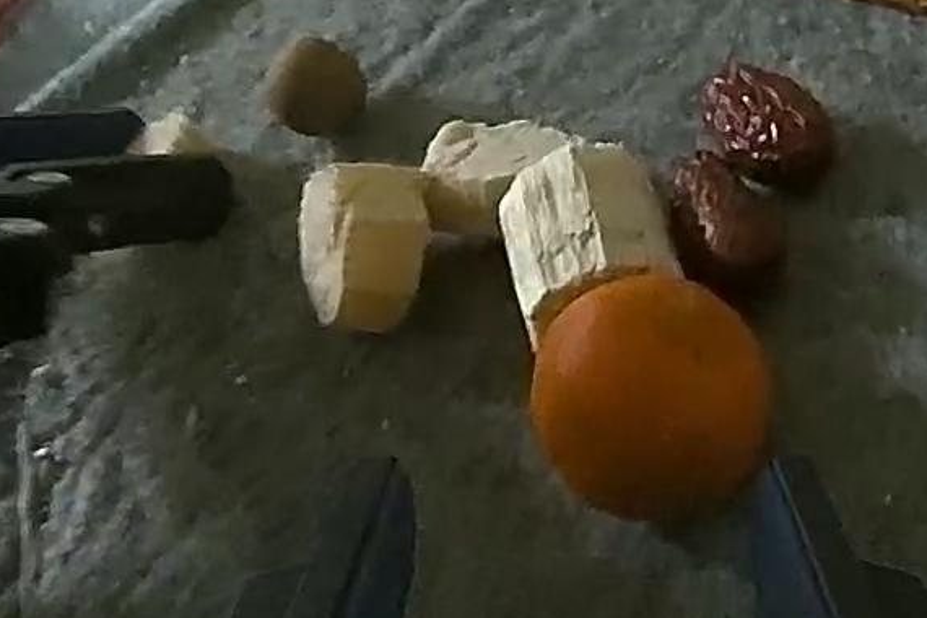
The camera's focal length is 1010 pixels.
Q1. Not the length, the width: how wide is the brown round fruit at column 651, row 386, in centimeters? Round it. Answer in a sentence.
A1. The true width of the brown round fruit at column 651, row 386 is 3 cm.

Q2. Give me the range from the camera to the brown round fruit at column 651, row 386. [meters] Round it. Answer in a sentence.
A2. The distance from the camera to the brown round fruit at column 651, row 386 is 0.13 m.

